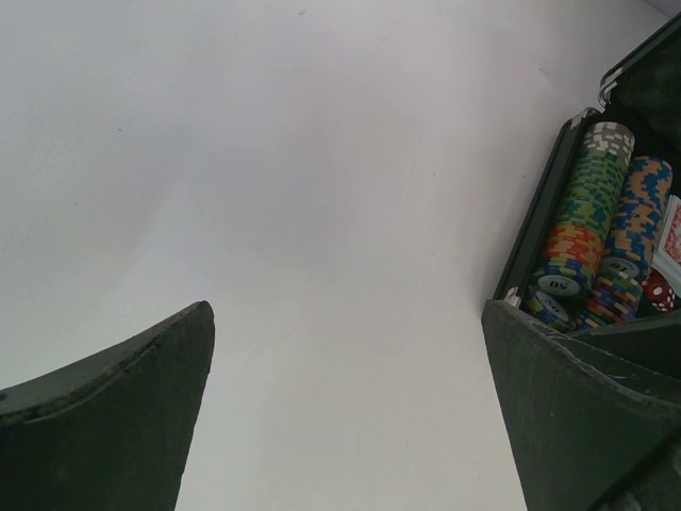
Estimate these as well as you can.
In this image, the depth of the point at (329,197) is roughly 29.9 cm.
In this image, the depth of the point at (487,283) is roughly 32.4 cm.
In this image, the depth of the point at (668,422) is roughly 6.1 cm.
In this image, the depth of the point at (63,423) is roughly 7.3 cm.
In this image, the depth of the point at (60,40) is roughly 26.7 cm.
In this image, the depth of the point at (555,55) is roughly 41.6 cm.
The distance between the lens and the point at (243,433) is 24.5 cm.
In the real scene, the point at (329,197) and the point at (555,55) are separated by 27.9 cm, point to point.
